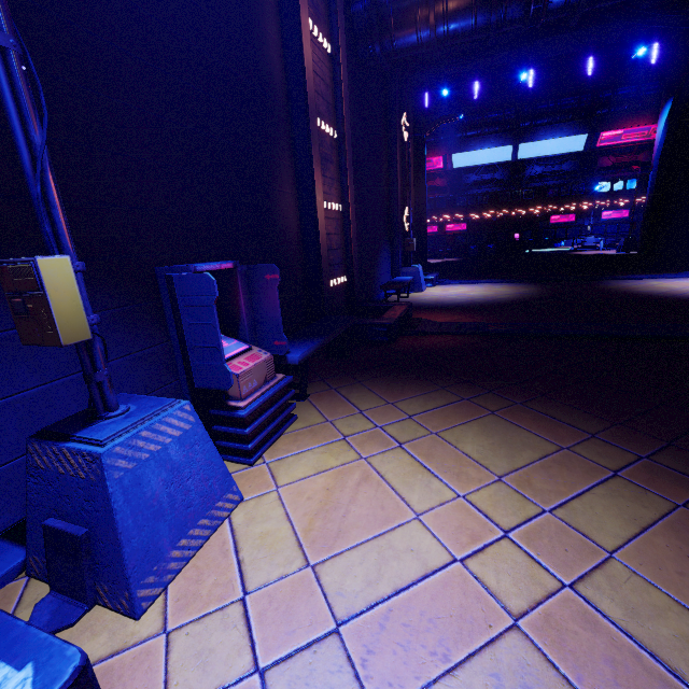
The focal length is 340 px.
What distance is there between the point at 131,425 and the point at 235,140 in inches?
181

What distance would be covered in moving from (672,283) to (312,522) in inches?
588

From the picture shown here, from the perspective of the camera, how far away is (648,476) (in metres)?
2.92

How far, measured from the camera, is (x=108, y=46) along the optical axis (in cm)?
333

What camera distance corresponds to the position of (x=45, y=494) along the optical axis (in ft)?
7.31

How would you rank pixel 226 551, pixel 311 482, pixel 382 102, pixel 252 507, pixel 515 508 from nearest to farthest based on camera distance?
pixel 226 551
pixel 515 508
pixel 252 507
pixel 311 482
pixel 382 102

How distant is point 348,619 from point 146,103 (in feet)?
16.5

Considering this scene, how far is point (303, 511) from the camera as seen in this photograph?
2.81m

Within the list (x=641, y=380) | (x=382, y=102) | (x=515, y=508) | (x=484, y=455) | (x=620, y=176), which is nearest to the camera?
(x=515, y=508)

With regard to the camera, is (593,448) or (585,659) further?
(593,448)

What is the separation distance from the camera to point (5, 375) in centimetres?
267

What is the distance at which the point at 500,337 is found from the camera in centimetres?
710

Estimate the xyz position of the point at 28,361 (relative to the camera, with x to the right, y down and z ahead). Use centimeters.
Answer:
(-257, 14, 280)

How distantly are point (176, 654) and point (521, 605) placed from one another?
6.39ft

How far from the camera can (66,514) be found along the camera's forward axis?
2176mm

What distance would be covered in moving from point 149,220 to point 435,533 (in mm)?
4151

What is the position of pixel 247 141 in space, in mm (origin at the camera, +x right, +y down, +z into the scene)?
(-1525, -3175, 5391)

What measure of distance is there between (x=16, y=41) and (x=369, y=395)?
4346mm

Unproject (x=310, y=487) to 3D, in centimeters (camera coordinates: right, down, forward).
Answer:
(-30, 128, 309)

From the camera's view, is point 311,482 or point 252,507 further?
point 311,482

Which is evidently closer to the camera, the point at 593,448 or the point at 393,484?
the point at 393,484

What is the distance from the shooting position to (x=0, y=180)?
8.54 feet

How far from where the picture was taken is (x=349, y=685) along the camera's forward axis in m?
1.68
